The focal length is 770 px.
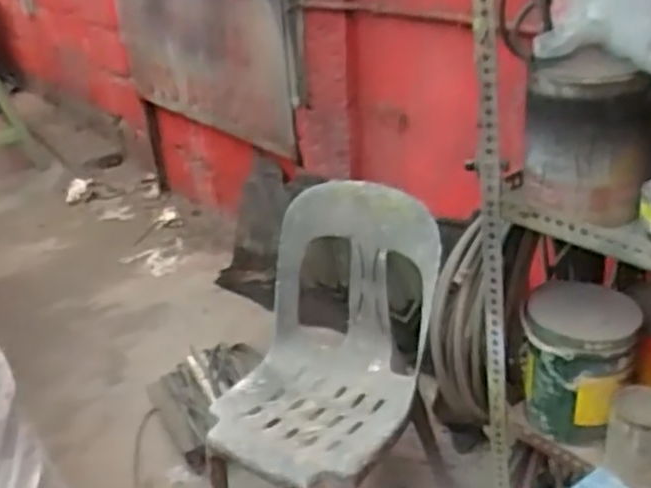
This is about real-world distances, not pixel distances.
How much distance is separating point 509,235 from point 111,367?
1.52m

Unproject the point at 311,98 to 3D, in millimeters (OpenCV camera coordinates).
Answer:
(-37, -387, 2055)

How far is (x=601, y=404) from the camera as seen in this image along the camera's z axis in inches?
44.14

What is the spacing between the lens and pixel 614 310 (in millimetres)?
1099

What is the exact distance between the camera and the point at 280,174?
93.89 inches

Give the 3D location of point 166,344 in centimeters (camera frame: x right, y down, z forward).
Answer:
(-48.2, 30.5, 235.6)

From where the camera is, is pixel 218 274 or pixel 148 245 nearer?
pixel 218 274

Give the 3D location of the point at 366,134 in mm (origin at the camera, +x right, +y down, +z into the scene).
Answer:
(107, -285, 2006)

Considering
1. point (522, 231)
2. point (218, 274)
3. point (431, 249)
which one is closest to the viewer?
point (522, 231)

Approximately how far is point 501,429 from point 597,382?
0.674 feet

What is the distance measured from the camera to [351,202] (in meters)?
1.49

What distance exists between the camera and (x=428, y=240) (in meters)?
1.42

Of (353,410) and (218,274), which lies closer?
(353,410)

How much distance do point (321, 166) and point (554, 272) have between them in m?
1.04

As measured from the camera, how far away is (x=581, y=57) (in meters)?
0.95

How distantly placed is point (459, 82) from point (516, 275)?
2.405 ft

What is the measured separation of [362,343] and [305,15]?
832 mm

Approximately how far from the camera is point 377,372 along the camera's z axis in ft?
5.13

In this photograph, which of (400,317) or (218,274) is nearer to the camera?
(400,317)

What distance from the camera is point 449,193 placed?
191.6 cm

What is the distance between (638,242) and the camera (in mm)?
894

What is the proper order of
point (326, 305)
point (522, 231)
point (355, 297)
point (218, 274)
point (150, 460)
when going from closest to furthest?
1. point (522, 231)
2. point (355, 297)
3. point (150, 460)
4. point (326, 305)
5. point (218, 274)

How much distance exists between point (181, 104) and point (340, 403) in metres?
1.45
